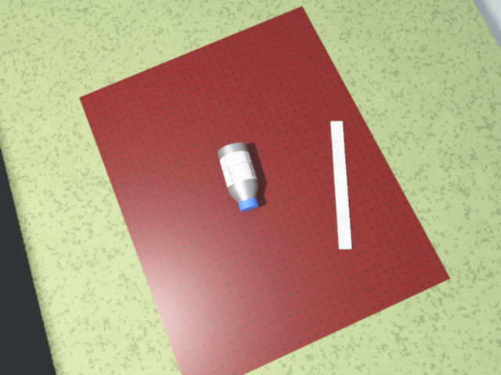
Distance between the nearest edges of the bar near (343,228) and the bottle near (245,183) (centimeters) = 13
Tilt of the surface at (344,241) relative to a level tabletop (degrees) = 0
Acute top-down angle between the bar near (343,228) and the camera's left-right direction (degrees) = 89
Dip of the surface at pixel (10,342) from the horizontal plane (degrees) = 90
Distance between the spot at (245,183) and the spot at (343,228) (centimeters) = 18
